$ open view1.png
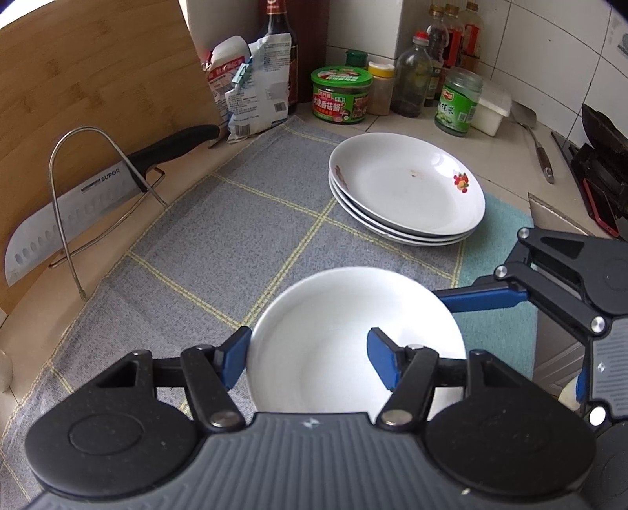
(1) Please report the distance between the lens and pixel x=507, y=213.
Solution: 13.4 in
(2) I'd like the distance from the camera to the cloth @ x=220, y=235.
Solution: 11.6 in
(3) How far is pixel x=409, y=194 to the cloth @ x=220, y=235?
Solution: 8.5 in
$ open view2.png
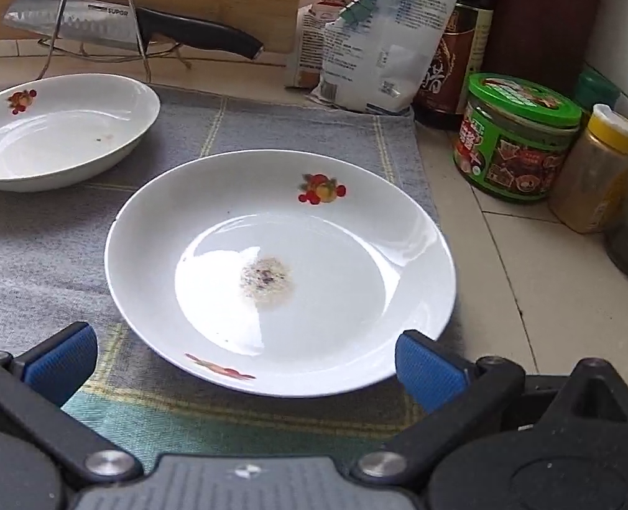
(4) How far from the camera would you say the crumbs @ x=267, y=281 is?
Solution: 9.8 in
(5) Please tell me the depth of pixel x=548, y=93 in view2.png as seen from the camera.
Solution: 14.5 in
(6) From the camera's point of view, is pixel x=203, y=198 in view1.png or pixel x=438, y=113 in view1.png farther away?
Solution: pixel x=438, y=113 in view1.png
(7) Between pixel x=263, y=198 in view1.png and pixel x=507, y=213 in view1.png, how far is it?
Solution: 12.9 in
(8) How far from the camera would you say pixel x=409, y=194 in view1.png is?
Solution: 12.6 in
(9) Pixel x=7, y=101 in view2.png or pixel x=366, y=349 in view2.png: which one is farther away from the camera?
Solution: pixel x=7, y=101 in view2.png
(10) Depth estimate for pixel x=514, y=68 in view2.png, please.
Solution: 15.9 in
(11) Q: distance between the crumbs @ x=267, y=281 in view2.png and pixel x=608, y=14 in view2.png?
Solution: 16.4 in
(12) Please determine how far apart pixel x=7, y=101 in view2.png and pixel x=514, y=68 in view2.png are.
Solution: 18.8 in
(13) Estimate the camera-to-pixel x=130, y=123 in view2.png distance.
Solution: 13.4 in
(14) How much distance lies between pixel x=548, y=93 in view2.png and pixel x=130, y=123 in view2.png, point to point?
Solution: 14.4 in
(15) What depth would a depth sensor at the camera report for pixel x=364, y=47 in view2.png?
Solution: 15.4 in
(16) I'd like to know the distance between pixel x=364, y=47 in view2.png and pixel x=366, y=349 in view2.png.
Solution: 11.5 in
